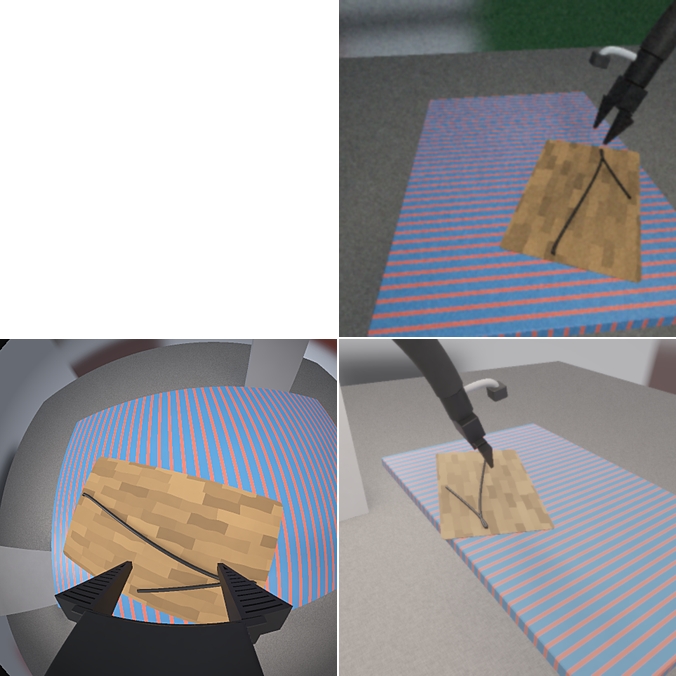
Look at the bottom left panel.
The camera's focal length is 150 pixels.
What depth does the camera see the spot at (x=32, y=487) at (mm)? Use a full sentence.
The camera sees the spot at (x=32, y=487) at a depth of 1818mm.
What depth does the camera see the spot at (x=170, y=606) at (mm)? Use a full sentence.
The camera sees the spot at (x=170, y=606) at a depth of 218mm.
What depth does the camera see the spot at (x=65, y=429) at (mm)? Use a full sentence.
The camera sees the spot at (x=65, y=429) at a depth of 1960mm.
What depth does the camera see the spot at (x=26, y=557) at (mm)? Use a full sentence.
The camera sees the spot at (x=26, y=557) at a depth of 899mm.
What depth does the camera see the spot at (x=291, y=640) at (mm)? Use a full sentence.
The camera sees the spot at (x=291, y=640) at a depth of 656mm.
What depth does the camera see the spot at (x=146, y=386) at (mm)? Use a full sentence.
The camera sees the spot at (x=146, y=386) at a depth of 1764mm.
